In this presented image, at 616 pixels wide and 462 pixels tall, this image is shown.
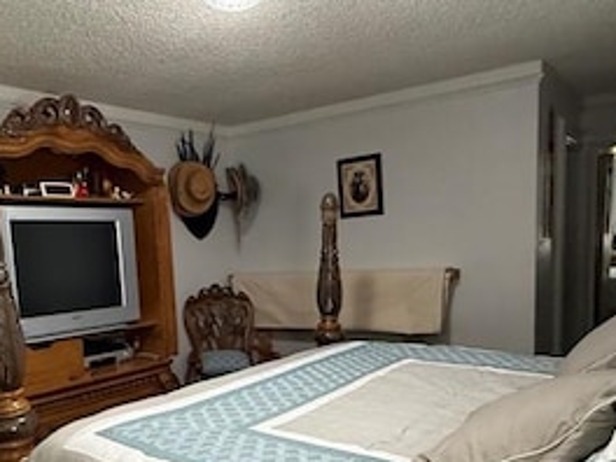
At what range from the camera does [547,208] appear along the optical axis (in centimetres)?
370

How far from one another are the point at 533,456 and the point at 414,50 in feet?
7.38

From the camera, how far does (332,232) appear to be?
10.4 feet

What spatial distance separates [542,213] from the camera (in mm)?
3559

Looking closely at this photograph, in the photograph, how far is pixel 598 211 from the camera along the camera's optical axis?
4448 mm

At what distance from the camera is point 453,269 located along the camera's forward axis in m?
3.61

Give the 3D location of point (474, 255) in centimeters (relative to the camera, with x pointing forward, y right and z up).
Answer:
(357, 95, -18)

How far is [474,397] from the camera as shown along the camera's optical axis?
6.10 feet

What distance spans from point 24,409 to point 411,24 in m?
2.09

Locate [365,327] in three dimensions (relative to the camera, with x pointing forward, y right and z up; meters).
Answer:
(3.81, 0.35, -0.65)

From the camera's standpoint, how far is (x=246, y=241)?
4419 millimetres

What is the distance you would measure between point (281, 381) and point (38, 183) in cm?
185

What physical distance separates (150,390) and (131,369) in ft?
0.67

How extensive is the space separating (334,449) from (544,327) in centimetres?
274

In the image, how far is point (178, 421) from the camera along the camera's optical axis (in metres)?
1.59

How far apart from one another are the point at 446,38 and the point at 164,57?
125 cm

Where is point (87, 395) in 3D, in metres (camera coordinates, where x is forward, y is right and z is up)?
(2.84, -1.12, -0.84)

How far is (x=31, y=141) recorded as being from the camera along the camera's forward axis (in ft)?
9.09
